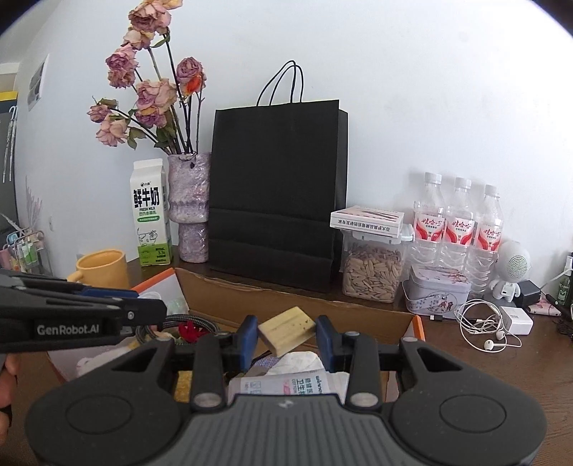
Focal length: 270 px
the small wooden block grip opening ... 0.8in
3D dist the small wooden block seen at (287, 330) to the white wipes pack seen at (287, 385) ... 1.6in
